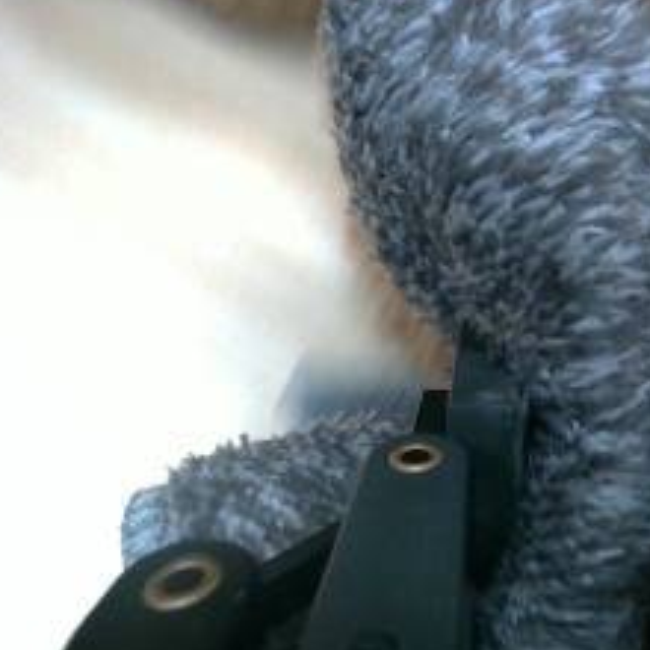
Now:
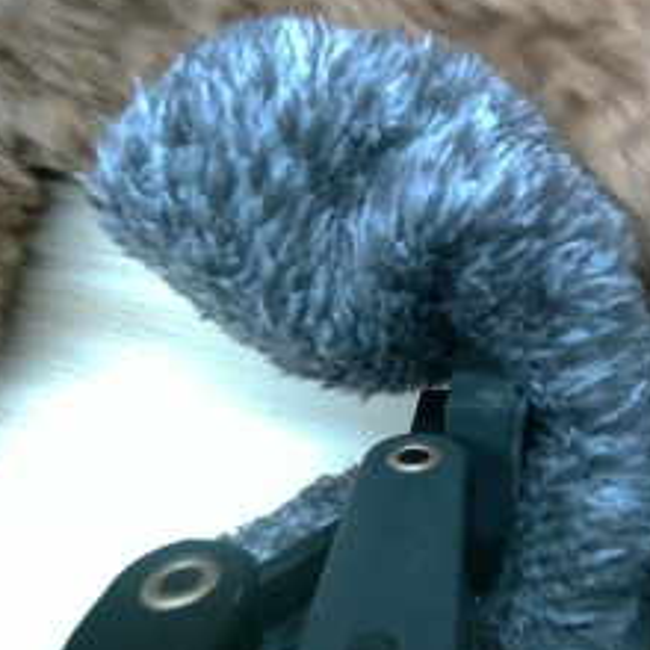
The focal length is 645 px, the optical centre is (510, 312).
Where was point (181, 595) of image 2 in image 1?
on the gripper
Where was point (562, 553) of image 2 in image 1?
moved
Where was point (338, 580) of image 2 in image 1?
on the gripper
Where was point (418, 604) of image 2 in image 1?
on the gripper
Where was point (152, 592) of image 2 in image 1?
on the gripper
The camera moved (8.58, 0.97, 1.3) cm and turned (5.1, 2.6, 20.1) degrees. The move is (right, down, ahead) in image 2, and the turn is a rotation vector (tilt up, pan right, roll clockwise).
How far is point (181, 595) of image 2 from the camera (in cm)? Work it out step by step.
Same point in image 1: it moves with the camera, so can't triangulate
Depth by eye ≈ 5.6 cm
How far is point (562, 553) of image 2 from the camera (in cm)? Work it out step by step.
Same point in image 1: it moved, so can't triangulate
Depth by eye ≈ 7.5 cm
